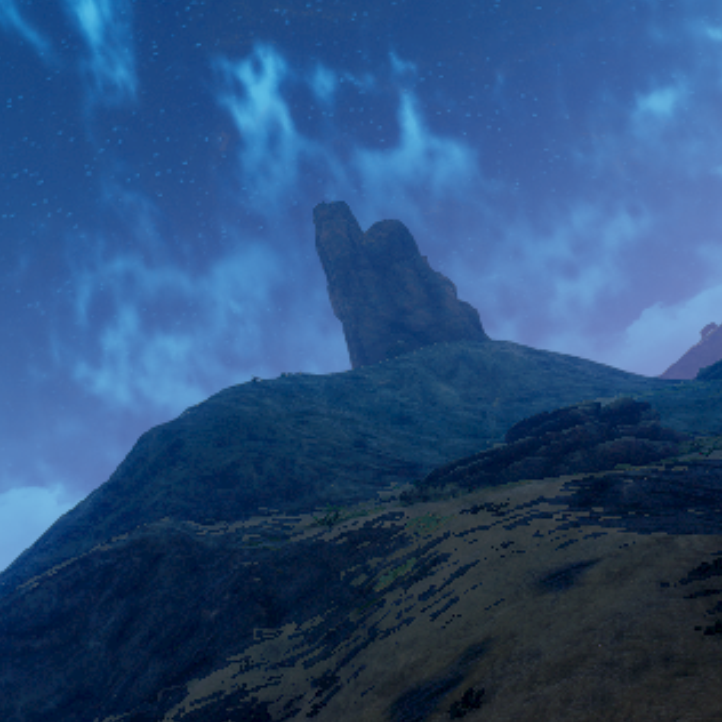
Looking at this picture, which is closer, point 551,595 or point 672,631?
point 672,631

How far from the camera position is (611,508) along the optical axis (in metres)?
19.6

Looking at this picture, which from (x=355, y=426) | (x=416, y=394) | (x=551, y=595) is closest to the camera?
(x=551, y=595)

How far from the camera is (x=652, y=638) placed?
9593mm

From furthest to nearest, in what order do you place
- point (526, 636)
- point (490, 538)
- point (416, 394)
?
point (416, 394) → point (490, 538) → point (526, 636)

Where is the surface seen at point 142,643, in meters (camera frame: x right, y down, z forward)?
(-7.39, 9.72, 25.69)

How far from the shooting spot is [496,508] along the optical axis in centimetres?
2149

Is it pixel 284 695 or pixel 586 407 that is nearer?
pixel 284 695

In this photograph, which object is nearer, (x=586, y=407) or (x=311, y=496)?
(x=311, y=496)

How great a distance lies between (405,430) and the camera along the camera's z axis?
57.4 meters

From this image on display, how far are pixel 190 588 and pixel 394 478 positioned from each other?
48.8 ft

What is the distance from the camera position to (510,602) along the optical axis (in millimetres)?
14103

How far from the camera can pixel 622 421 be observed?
3848cm

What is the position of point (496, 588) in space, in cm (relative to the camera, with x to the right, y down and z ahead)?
(293, 484, 1530)

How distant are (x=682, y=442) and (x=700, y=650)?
97.3ft

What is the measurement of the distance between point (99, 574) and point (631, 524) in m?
20.9

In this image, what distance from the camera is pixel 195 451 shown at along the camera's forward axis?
1785 inches

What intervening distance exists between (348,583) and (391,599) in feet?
11.4

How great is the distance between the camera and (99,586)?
2869 cm

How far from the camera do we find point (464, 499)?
82.4 feet

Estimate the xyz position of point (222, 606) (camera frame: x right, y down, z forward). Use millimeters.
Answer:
(-4395, 8007, 24109)

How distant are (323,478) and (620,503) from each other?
21.7 metres

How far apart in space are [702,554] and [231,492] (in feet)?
102
